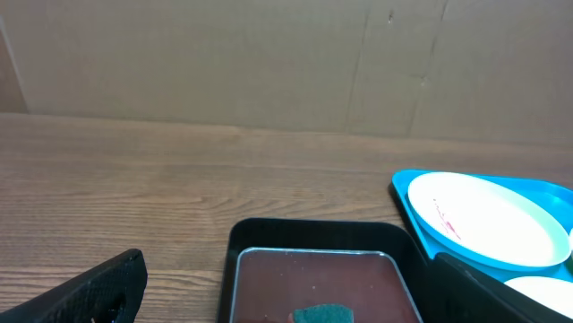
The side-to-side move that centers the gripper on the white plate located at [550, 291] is 25.7 cm right.
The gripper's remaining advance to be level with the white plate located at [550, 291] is 12.9 cm.
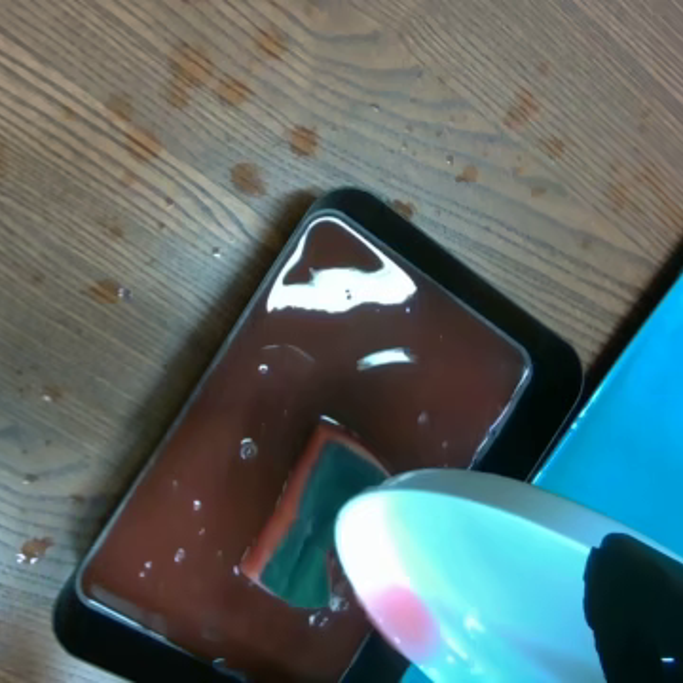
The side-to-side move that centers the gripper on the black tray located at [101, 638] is 9.9 cm left.
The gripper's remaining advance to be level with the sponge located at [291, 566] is 18.4 cm.
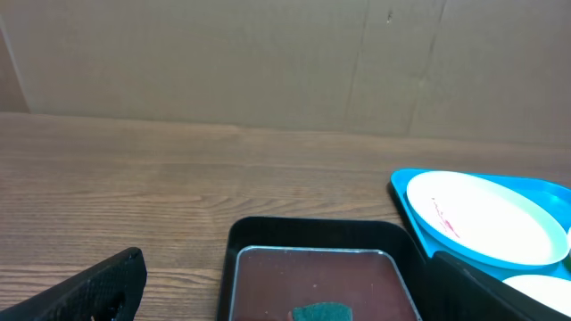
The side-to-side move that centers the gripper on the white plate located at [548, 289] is 25.8 cm right.
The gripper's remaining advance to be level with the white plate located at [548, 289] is 12.9 cm.
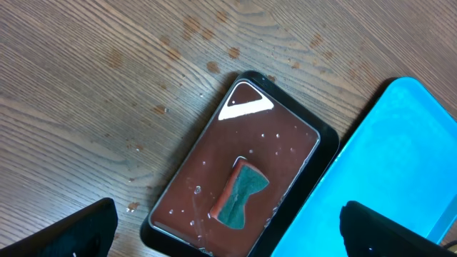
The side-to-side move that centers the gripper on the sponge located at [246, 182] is 2.6 cm right.
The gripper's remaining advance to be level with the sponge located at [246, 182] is 20.6 cm.
